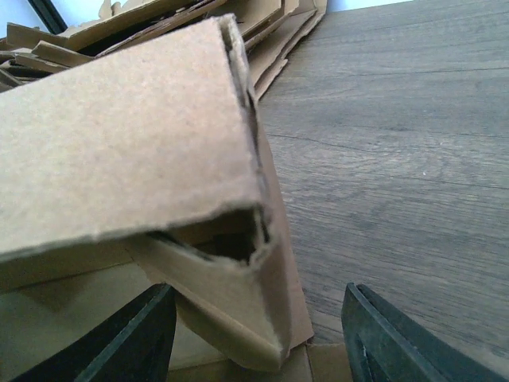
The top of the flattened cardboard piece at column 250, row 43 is 3.5 cm above the tabletop.
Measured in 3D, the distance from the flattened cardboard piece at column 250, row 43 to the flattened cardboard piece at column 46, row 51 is 17.2 cm.
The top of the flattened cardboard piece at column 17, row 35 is 11.1 cm above the tabletop.
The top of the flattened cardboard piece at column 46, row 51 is 9.6 cm above the tabletop.
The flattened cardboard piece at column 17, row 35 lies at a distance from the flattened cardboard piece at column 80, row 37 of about 4.4 cm.
